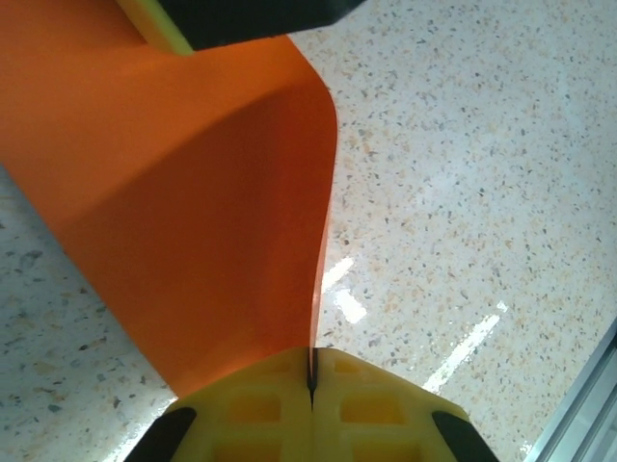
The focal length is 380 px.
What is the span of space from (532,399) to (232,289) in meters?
0.190

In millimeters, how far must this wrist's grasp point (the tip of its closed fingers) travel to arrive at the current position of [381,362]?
75

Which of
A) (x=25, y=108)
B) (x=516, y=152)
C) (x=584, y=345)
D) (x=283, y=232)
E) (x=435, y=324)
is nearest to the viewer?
(x=25, y=108)

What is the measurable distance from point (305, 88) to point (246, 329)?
88 millimetres

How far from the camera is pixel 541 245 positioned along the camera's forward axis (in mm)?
212

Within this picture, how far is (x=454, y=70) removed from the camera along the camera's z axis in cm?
17.6

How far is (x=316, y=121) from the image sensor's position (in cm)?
14.0

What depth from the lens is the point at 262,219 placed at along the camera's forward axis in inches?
5.17

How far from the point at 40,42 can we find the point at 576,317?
0.292 meters

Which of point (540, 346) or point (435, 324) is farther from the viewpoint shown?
point (540, 346)

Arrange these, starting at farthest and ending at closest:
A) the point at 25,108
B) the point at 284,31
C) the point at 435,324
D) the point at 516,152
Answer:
the point at 516,152
the point at 435,324
the point at 25,108
the point at 284,31

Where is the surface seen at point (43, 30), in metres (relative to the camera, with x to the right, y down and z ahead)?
(-0.071, -0.054, 0.100)

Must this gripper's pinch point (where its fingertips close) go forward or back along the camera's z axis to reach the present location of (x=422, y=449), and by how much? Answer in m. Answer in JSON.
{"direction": "back", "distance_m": 0.039}

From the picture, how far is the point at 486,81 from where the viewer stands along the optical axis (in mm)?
187

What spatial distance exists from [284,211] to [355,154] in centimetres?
3.9

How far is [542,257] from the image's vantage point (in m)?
0.212

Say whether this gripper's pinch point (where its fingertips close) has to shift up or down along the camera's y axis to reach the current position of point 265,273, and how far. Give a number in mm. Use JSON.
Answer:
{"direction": "up", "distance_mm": 19}

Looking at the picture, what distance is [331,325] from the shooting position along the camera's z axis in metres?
0.146

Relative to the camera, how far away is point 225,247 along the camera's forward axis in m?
0.124

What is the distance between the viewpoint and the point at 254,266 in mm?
130

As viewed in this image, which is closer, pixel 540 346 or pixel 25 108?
pixel 25 108

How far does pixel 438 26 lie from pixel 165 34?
139mm

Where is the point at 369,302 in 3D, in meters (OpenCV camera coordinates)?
(0.025, 0.030, 0.155)

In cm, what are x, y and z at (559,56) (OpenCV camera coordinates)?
(14.7, -10.2, 21.7)

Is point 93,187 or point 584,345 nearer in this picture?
point 93,187

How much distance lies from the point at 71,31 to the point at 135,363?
0.097 metres

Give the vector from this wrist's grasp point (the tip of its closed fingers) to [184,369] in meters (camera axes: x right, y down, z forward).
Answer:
(-0.041, 0.010, 0.026)
